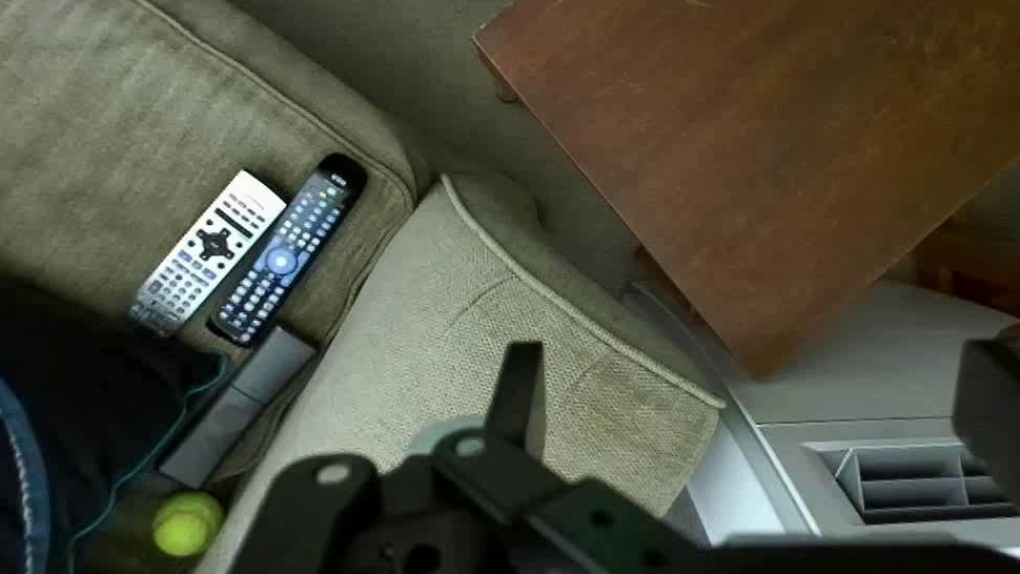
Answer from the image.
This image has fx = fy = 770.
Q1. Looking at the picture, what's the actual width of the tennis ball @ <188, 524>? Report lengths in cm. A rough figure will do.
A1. That'd be about 6 cm.

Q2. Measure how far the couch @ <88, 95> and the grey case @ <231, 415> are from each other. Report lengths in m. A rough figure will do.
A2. Estimated: 0.33 m.

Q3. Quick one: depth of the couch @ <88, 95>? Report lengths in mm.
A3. The couch @ <88, 95> sits about 711 mm away.

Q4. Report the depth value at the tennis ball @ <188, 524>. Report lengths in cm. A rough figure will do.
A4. That's 76 cm.

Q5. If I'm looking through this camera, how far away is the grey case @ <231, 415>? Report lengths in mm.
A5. Looks like 776 mm.

